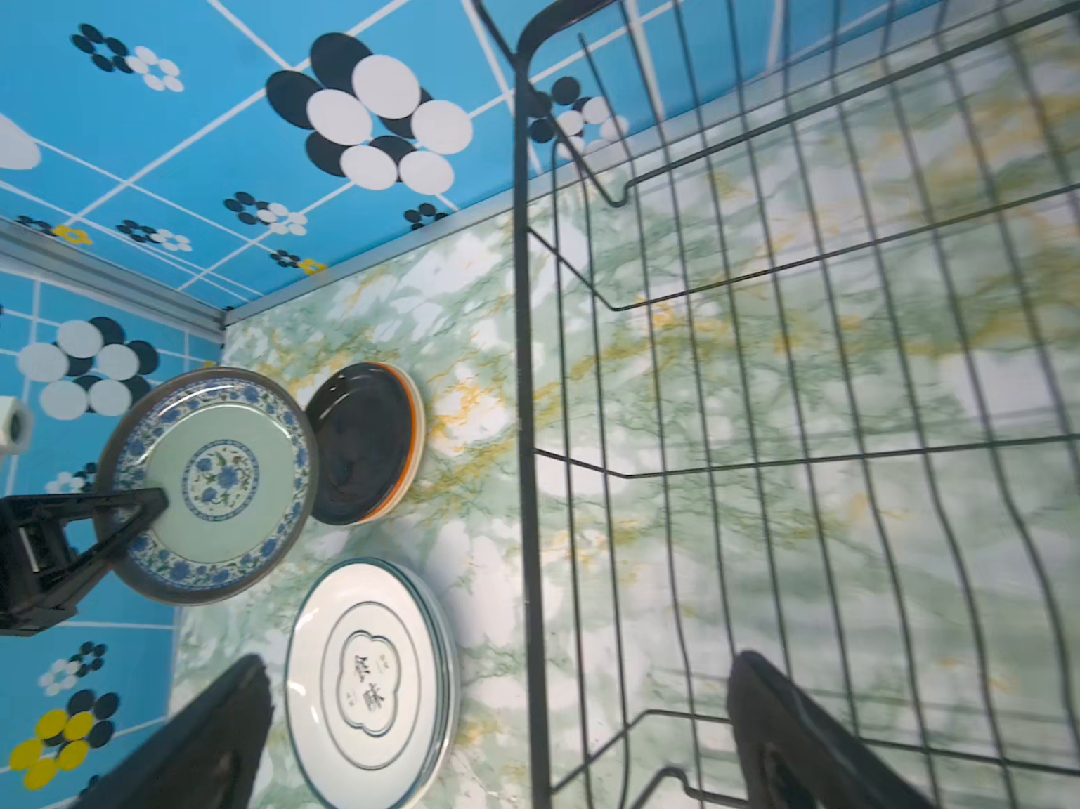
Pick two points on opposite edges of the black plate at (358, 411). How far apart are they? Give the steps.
Real size ≈ 14.4 cm
Edges: (356, 364), (365, 516)
Size in pixels = sqrt((365 - 356)^2 + (516 - 364)^2) = 152 px
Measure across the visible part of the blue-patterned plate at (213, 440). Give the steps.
Real size ≈ 15.3 cm
Edges: (187, 373), (233, 592)
Size in pixels = sqrt((233 - 187)^2 + (592 - 373)^2) = 224 px
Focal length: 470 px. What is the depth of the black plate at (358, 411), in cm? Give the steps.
Distance from the camera = focal length * real size / size in pixels = 470 * 14.4 / 152 = 44.5 cm
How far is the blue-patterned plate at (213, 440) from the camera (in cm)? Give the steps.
Distance from the camera = focal length * real size / size in pixels = 470 * 15.3 / 224 = 32.1 cm
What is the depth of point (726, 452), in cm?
31.2
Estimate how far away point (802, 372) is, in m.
0.30
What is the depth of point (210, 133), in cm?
44.0
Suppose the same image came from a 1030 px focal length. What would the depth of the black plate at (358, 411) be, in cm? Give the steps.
Distance from the camera = focal length * real size / size in pixels = 1030 * 14.4 / 152 = 97.6 cm
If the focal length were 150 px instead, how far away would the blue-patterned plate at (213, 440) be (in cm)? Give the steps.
Distance from the camera = focal length * real size / size in pixels = 150 * 15.3 / 224 = 10.2 cm
